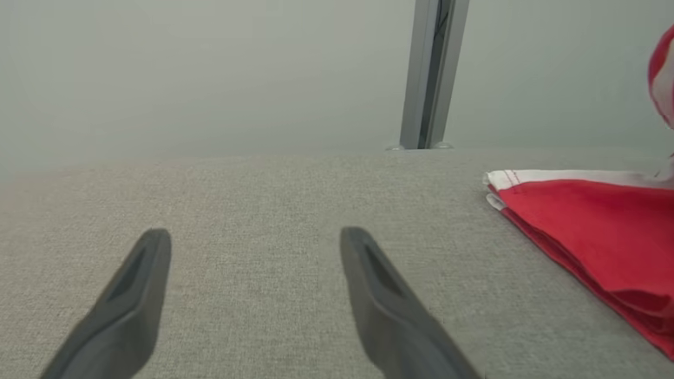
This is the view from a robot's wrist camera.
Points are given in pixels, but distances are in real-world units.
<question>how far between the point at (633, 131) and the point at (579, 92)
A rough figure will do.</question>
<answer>12 cm</answer>
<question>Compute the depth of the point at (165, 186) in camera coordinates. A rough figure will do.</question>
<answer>36 cm</answer>
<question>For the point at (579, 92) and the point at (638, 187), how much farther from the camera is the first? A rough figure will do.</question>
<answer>42 cm</answer>
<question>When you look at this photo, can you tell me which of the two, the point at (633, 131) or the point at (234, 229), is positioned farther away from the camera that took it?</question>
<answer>the point at (633, 131)</answer>
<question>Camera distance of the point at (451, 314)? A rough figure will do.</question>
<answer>23 cm</answer>
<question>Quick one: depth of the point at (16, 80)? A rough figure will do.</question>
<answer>64 cm</answer>
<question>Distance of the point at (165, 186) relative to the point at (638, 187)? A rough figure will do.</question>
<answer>34 cm</answer>
